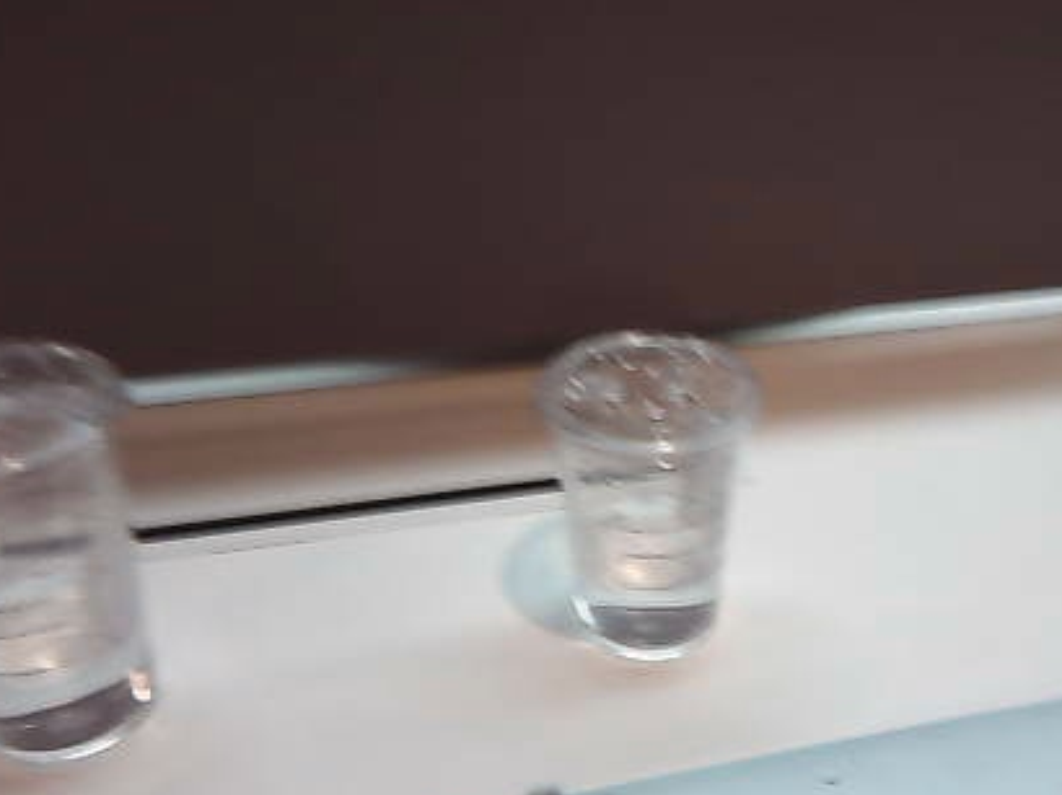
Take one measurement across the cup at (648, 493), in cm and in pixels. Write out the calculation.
Actual size: about 14.6 cm
Endpoints: (648, 332), (648, 659)
Apparent size = 659 - 332 = 327 px
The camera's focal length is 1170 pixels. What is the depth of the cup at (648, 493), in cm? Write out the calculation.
Distance = focal length * actual size / apparent size = 1170 * 14.6 / 327 = 52.2 cm
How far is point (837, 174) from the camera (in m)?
0.74
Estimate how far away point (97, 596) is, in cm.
44.7
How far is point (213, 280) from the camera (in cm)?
67.0
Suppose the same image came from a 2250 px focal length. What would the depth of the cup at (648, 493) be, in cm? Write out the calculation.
Distance = focal length * actual size / apparent size = 2250 * 14.6 / 327 = 100.5 cm
